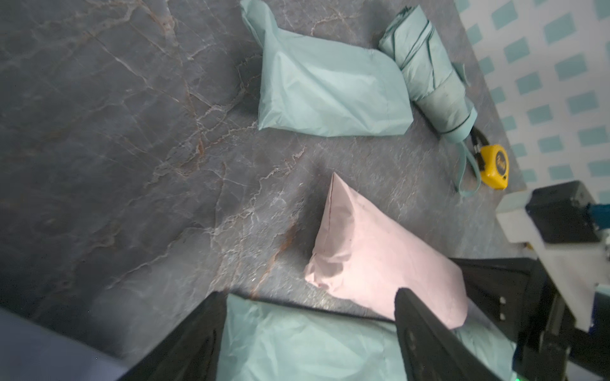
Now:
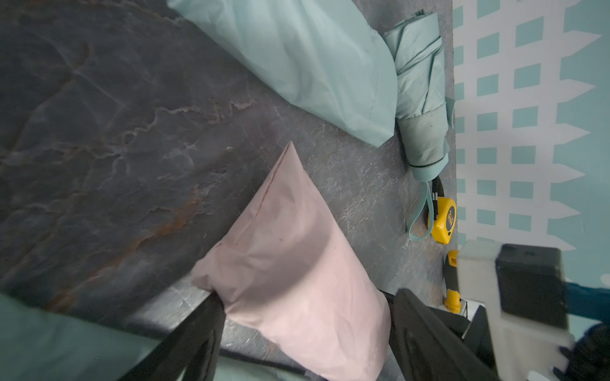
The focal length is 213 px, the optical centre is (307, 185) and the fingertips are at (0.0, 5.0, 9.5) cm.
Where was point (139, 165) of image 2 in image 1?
[262, 214]
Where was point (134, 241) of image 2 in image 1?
[272, 256]
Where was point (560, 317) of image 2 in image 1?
[590, 234]
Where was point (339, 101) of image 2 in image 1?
[361, 120]
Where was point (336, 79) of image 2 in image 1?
[353, 106]
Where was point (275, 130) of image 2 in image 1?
[323, 159]
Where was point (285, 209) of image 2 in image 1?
[346, 220]
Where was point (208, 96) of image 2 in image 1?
[280, 158]
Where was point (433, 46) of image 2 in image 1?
[425, 33]
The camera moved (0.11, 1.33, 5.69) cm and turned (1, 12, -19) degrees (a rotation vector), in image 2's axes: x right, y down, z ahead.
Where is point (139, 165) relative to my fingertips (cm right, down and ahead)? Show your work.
In image 1: (262, 214)
Lens distortion: small
Corrected for the turn = (262, 214) rotated by (-1, -12, 19) degrees = (205, 195)
Parallax in x = 205 - 139 = 66 px
Pixels from centre = 205 - 307 = -102 px
Depth = (focal length * move right - pixels from centre * move ahead) / parallax = (213 * 0.11 - (-102) * 5.69) / 66 = (23.43 - (-580.38)) / 66 = 603.81 / 66 = 9.1 cm
Right of the camera = (x - centre x) * depth / focal length = (139 - 307) * 9.1 / 213 = -7.2 cm
Down from the camera = (y - centre y) * depth / focal length = (165 - 185) * 9.1 / 213 = -0.9 cm
Offset = (right, down, depth) - fingertips = (-7.2, -0.9, 9.1) - (0.0, 5.0, 9.5) = (-7.2, -5.9, -0.4) cm
If I closed now, would that point be between the fingertips? no
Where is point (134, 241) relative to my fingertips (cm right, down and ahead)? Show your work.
In image 1: (272, 256)
Lens distortion: small
Corrected for the turn = (272, 256) rotated by (-1, -12, 19) degrees = (200, 241)
Parallax in x = 200 - 134 = 66 px
Pixels from centre = 200 - 307 = -107 px
Depth = (focal length * move right - pixels from centre * move ahead) / parallax = (213 * 0.11 - (-107) * 5.69) / 66 = (23.43 - (-608.83)) / 66 = 632.26 / 66 = 9.6 cm
Right of the camera = (x - centre x) * depth / focal length = (134 - 307) * 9.6 / 213 = -7.8 cm
Down from the camera = (y - centre y) * depth / focal length = (241 - 185) * 9.6 / 213 = 2.5 cm
Offset = (right, down, depth) - fingertips = (-7.8, 2.5, 9.6) - (0.0, 5.0, 9.5) = (-7.8, -2.5, 0.1) cm
If I closed now, would that point be between the fingertips? no
